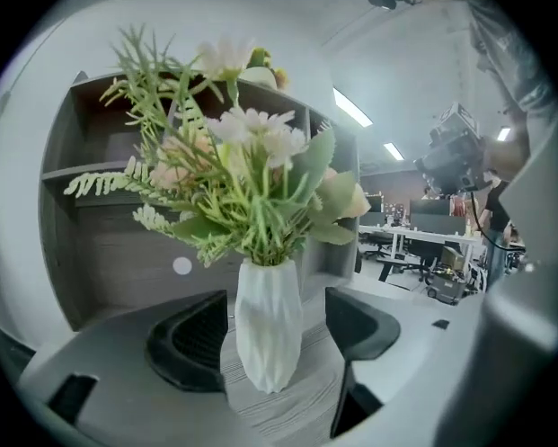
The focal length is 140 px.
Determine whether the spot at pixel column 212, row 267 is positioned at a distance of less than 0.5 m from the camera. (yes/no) Yes.
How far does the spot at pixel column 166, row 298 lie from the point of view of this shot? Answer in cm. 25 cm.
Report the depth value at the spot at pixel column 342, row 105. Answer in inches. 54 in.
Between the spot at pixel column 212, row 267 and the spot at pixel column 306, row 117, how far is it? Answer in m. 0.47 m.
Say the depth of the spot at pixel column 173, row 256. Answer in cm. 27 cm.
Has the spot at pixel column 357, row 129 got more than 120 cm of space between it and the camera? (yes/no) Yes.
